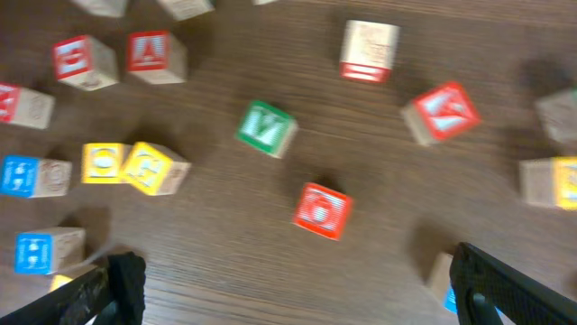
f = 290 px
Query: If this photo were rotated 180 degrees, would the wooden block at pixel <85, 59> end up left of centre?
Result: no
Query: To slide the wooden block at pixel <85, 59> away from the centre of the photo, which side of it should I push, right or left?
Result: right
